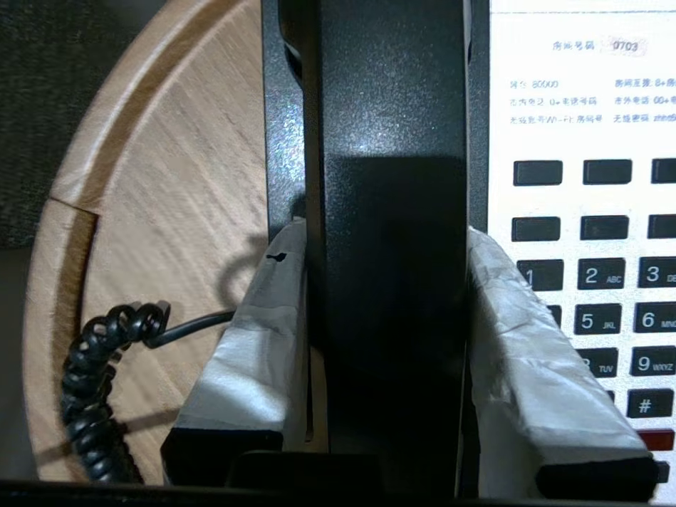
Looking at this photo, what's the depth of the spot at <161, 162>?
That's 20 centimetres.
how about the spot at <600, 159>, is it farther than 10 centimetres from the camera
yes
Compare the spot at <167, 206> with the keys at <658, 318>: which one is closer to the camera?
That's the keys at <658, 318>.
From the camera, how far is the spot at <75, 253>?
Roughly 19 centimetres.
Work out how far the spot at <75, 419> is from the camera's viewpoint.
Its depth is about 18 centimetres.
